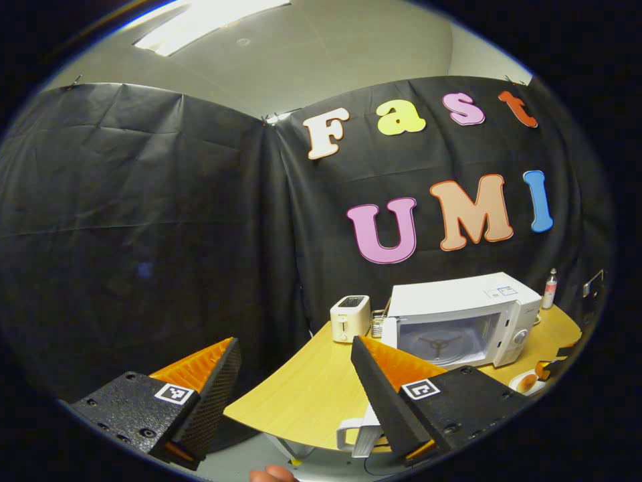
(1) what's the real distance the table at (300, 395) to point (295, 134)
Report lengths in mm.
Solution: 1301 millimetres
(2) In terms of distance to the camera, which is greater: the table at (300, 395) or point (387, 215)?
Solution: Point (387, 215)
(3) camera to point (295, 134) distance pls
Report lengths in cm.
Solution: 105.4 centimetres
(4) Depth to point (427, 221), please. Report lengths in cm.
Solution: 79.4 centimetres
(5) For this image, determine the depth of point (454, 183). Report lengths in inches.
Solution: 28.9 inches
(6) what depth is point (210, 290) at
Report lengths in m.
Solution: 0.595 metres
